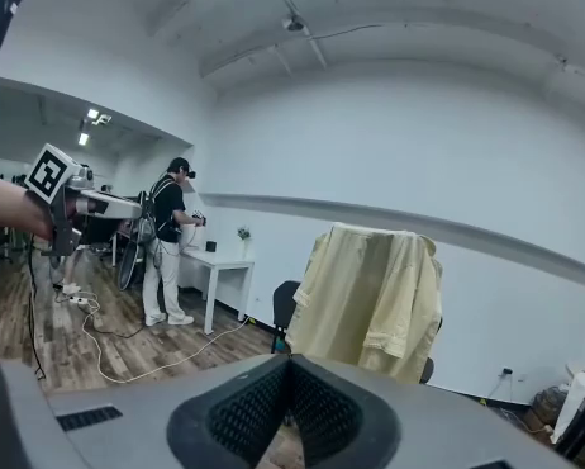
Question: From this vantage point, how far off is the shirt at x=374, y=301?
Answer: 0.49 meters.

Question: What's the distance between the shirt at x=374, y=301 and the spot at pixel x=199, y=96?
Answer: 3.32 meters.

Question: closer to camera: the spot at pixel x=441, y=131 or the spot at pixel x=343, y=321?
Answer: The spot at pixel x=343, y=321.

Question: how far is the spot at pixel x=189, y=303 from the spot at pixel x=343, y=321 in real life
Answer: 2.39 meters.

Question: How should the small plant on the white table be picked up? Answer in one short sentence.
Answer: Hold it gently by its container and keep it upright, without squeezing the leaves.

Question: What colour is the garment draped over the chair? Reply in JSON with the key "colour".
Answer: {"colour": "pale yellow"}

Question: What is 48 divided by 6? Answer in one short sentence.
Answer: 48 divided by 6 is 8.

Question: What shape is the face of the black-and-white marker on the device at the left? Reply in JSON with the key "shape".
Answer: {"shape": "square"}

